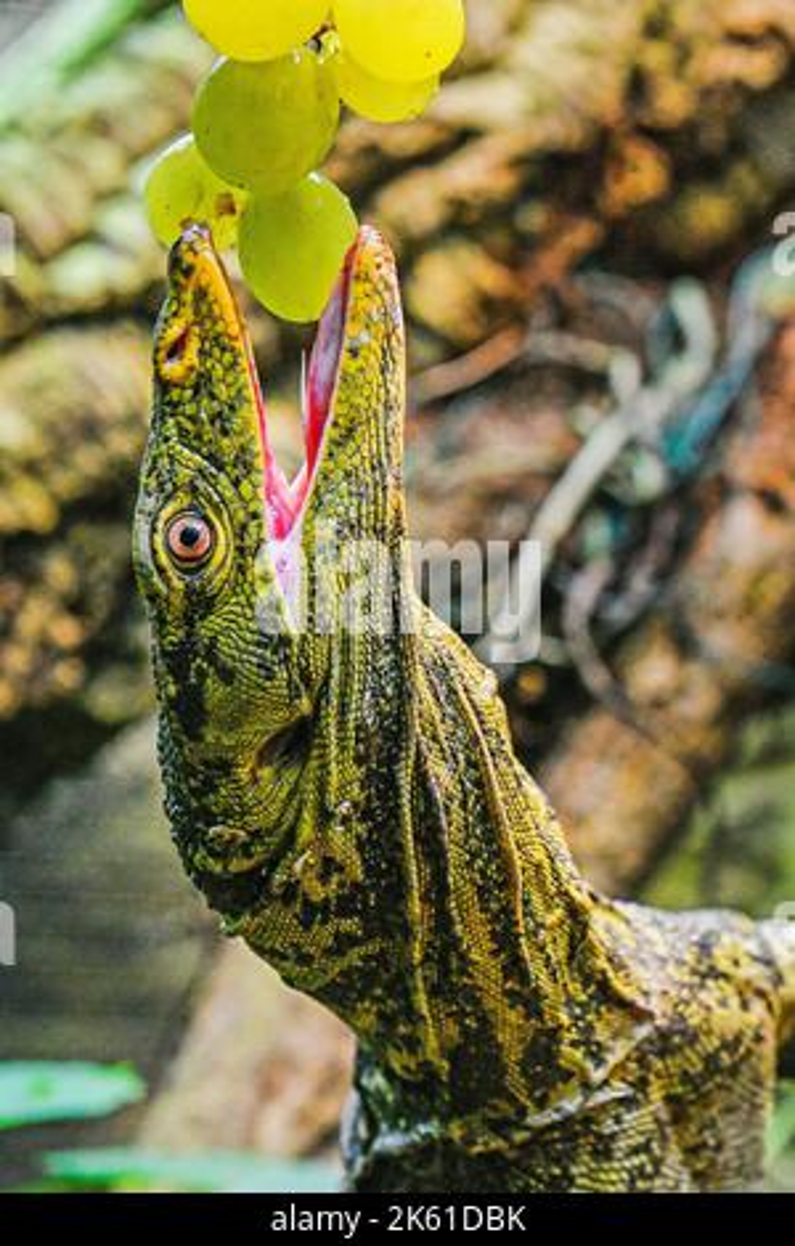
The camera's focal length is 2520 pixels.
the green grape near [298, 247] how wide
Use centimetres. 2.1cm
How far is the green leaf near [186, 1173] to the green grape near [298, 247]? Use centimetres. 21.1cm
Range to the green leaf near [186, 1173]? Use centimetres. 48.9cm
